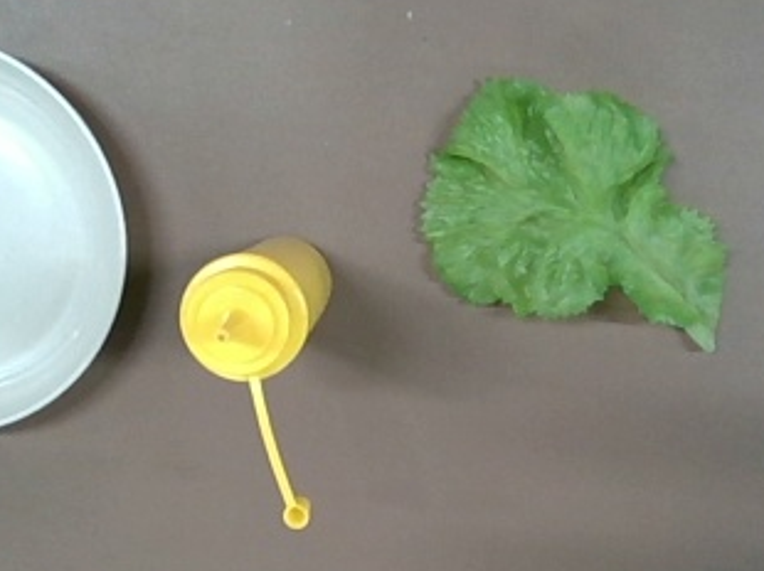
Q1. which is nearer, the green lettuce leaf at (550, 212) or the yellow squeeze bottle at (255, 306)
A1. the yellow squeeze bottle

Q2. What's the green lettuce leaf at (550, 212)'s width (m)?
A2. 0.14 m

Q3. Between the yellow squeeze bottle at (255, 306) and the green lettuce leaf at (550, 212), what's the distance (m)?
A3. 0.19 m

